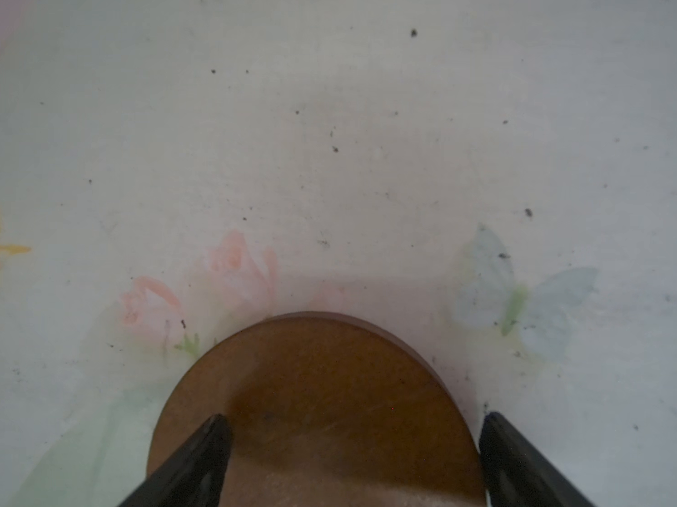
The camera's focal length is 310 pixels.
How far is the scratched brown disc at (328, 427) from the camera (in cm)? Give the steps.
Actual size ≈ 9.5 cm
Endpoints: (156, 427), (466, 427)
Size in pixels = 466 - 156 = 310 px
Distance = focal length * actual size / size in pixels = 310 * 9.5 / 310 = 9.5 cm
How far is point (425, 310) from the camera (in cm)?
10.3
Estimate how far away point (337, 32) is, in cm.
10.6
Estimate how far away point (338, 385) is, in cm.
8.8
